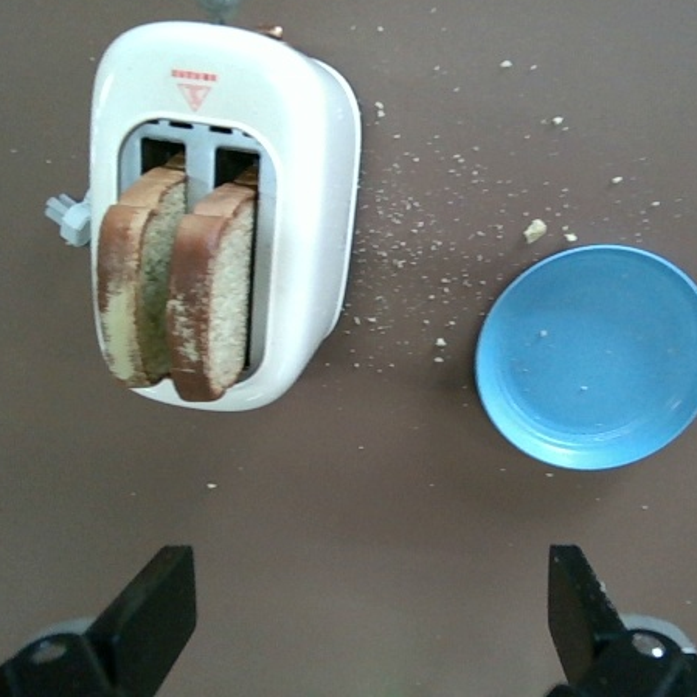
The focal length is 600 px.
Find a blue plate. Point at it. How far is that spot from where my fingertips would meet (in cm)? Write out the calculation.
Where the fingertips would meet: at (374, 558), depth ≈ 16.4 cm
Blue plate: at (598, 348), depth ≈ 50.8 cm
Ahead = object depth - fingertip depth = 50.8 - 16.4 = 34.4 cm
Right of the fingertips ≈ 16.8 cm
Down from the fingertips ≈ -4.8 cm
Total distance = √(ahead² + right² + down²) = √(34.4² + 16.8² + (-4.8)²) = 38.6 cm
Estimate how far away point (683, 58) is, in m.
0.444
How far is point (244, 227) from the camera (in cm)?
32.2
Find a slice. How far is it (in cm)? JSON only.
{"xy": [138, 224], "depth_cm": 27.6}
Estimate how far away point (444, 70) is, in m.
0.452
